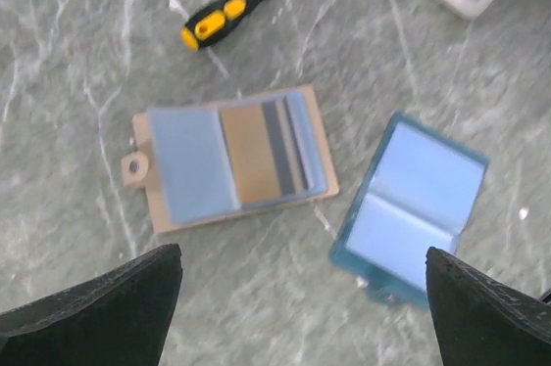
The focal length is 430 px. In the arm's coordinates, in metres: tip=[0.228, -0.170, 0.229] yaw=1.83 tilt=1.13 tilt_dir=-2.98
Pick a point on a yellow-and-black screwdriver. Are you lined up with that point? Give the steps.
Yellow-and-black screwdriver: at (215, 21)
Going straight down, the gripper lands at: (261, 284)
Gap right in the picture ≈ -0.051 m
Gap up in the picture ≈ 0.217 m
Picture right, in the arm's axes = (cos(yaw), sin(yaw)) = (cos(1.83), sin(1.83)) = (-0.256, 0.967)
Picture up, in the arm's axes = (-sin(yaw), cos(yaw)) = (-0.967, -0.256)
Move = gap right × picture right + gap up × picture up = -0.051 × (-0.256, 0.967) + 0.217 × (-0.967, -0.256) = (-0.197, -0.105) m
Goal = tip + move = (0.228, -0.170) + (-0.197, -0.105) = (0.031, -0.275) m
Distance to move = √((-0.197)² + (-0.105)²) = 0.223 m
Lined up (within 0.02 m)? 0.223 ≥ 0.02, so no
